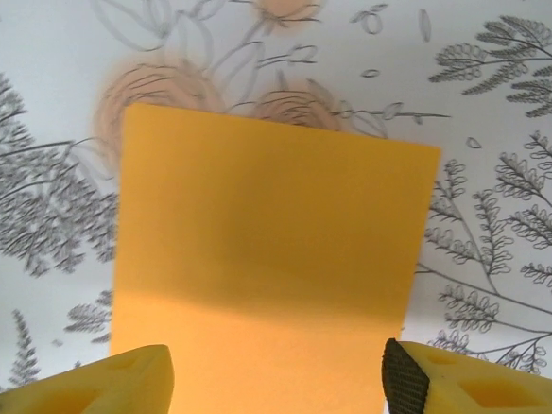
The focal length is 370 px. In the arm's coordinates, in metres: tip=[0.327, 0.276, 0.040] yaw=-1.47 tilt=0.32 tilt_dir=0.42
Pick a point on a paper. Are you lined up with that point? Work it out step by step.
Paper: at (273, 248)
Where the gripper would land: (288, 317)
Error right in the picture ~ -0.004 m
Error up in the picture ~ 0.022 m
Picture right, in the arm's axes = (cos(yaw), sin(yaw)) = (cos(-1.47), sin(-1.47)) = (0.101, -0.995)
Picture up, in the arm's axes = (-sin(yaw), cos(yaw)) = (0.995, 0.101)
Move = error right * picture right + error up * picture up = -0.004 * (0.101, -0.995) + 0.022 * (0.995, 0.101) = (0.021, 0.006) m
New position = tip + move = (0.327, 0.276) + (0.021, 0.006) = (0.348, 0.282) m
Distance to move = sqrt(0.021**2 + 0.006**2) = 0.022 m
Lined up (within 0.02 m)? 0.022 >= 0.02, so no
